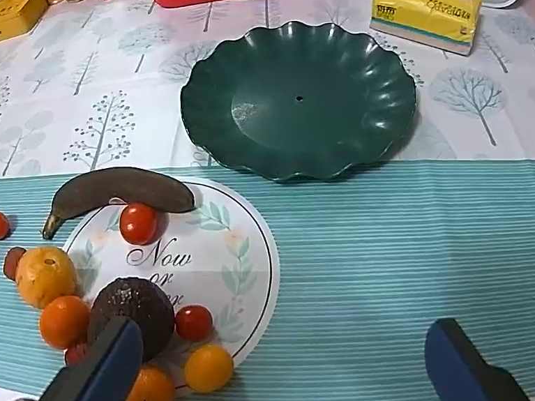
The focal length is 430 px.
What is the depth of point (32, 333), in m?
0.31
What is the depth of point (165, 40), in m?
0.54
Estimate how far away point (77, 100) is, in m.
0.48
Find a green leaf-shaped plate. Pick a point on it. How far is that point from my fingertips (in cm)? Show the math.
Where the fingertips would meet: at (285, 324), depth ≈ 12.9 cm
Green leaf-shaped plate: at (294, 100), depth ≈ 43.8 cm
Ahead = object depth - fingertip depth = 43.8 - 12.9 = 30.9 cm
Right of the fingertips ≈ 1.1 cm
Down from the fingertips ≈ -14.9 cm
Total distance = sqrt(ahead^2 + right^2 + down^2) = sqrt(30.9^2 + 1.1^2 + (-14.9)^2) = 34.3 cm
